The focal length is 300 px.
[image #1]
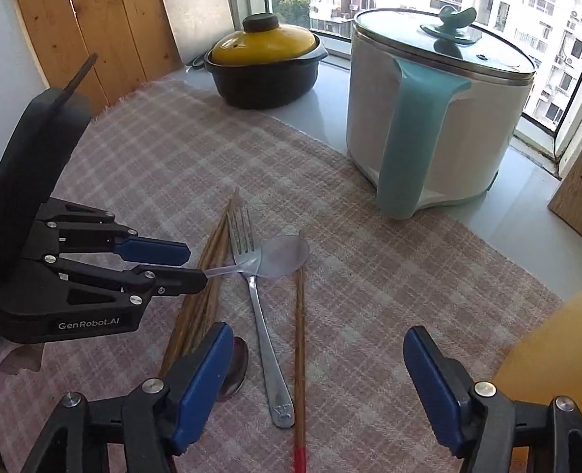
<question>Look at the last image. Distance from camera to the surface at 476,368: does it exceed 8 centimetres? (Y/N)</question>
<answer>Y</answer>
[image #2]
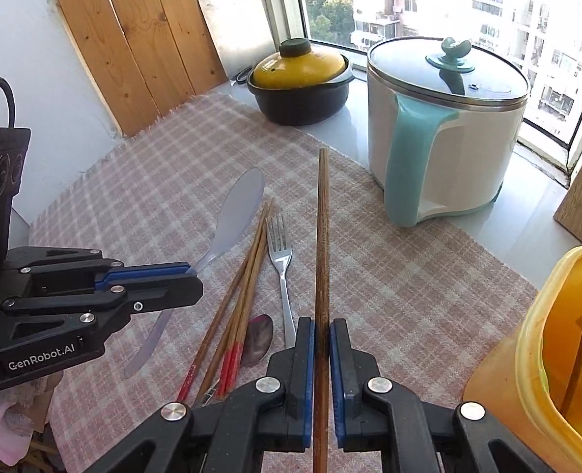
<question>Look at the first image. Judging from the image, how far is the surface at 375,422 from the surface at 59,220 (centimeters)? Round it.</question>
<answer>25 centimetres</answer>
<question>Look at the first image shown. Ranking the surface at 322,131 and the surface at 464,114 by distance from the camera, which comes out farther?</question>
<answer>The surface at 322,131</answer>
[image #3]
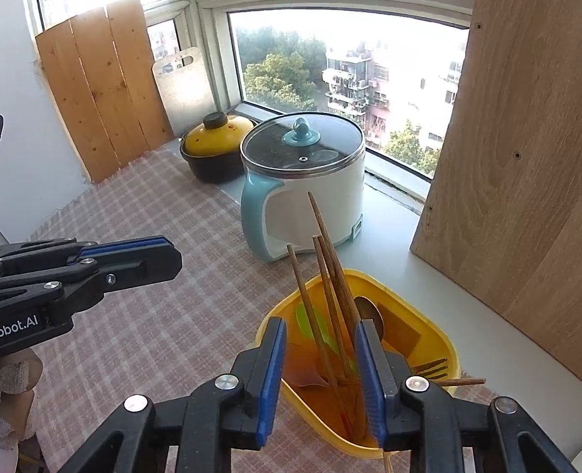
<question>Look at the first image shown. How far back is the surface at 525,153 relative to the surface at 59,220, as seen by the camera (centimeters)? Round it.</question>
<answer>16 centimetres</answer>
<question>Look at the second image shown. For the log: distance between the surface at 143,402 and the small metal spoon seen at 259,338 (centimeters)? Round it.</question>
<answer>14 centimetres</answer>
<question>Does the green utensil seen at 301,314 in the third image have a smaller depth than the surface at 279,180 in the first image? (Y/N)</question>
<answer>Y</answer>
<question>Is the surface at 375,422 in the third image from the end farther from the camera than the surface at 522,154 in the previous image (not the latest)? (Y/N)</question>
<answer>N</answer>
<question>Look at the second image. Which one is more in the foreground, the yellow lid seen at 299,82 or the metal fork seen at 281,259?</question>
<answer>The metal fork</answer>
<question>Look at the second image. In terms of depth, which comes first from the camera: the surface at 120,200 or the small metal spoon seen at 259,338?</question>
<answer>The small metal spoon seen at 259,338</answer>
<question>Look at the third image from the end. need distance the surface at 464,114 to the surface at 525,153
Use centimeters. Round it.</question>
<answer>25 centimetres</answer>
